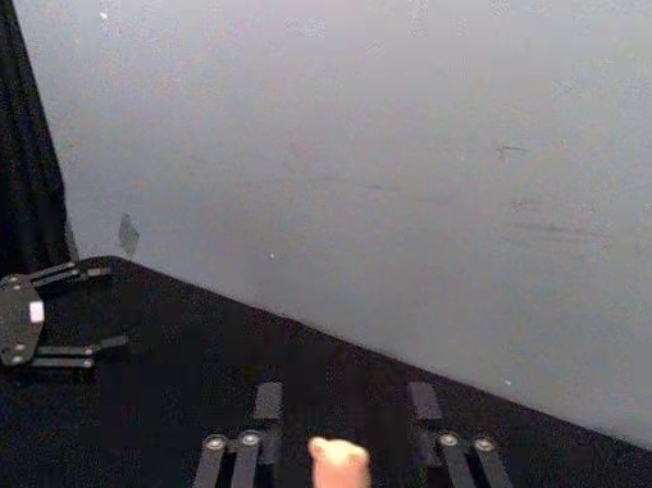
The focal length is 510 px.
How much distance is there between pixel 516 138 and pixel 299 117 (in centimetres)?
22.2

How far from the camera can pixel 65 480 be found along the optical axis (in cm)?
39.3

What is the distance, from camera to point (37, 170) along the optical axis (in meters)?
0.887

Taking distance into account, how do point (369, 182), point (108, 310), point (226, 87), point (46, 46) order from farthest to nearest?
point (46, 46) > point (108, 310) > point (226, 87) > point (369, 182)

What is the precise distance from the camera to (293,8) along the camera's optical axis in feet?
1.572

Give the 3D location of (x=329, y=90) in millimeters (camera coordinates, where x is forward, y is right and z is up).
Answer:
(480, 4, 147)

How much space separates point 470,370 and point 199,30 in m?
0.469

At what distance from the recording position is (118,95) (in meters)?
0.714

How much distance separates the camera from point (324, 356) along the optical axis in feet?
1.732

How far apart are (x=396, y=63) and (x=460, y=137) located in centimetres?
8.5

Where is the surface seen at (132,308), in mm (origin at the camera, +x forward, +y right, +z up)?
(667, -257, -85)

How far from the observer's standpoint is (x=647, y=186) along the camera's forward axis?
0.339m

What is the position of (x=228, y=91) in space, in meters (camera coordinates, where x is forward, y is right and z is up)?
(0.570, -0.111, 0.173)

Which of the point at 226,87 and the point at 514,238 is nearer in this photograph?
the point at 514,238

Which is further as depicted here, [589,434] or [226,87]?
[226,87]

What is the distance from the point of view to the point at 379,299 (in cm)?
52.0

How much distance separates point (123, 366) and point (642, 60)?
1.750ft

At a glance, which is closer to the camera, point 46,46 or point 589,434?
point 589,434

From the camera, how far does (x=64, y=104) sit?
2.703ft

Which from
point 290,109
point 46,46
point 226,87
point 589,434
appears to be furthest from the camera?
point 46,46

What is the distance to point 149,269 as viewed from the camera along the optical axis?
78.8 centimetres

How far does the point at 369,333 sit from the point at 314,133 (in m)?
0.218

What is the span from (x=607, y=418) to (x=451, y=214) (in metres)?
0.206
